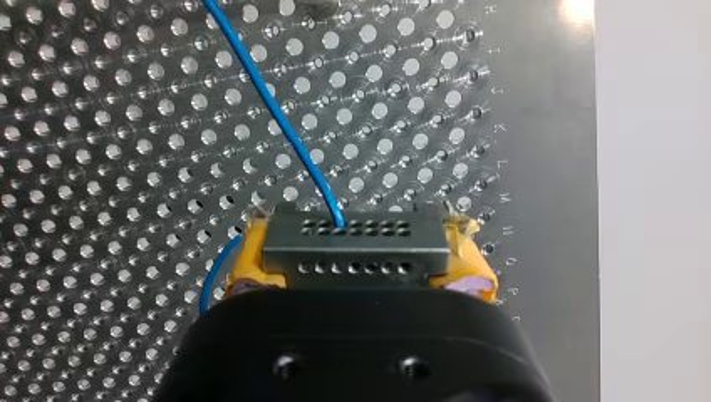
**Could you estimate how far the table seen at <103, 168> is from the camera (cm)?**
Maybe 33.7 cm.

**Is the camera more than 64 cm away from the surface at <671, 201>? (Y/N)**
N

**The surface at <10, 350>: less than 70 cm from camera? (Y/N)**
Y

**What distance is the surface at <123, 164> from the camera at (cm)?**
The depth is 33.5 cm.

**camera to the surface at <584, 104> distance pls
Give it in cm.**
About 29.3 cm from the camera.

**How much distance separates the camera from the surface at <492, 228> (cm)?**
It's 32.3 cm away.

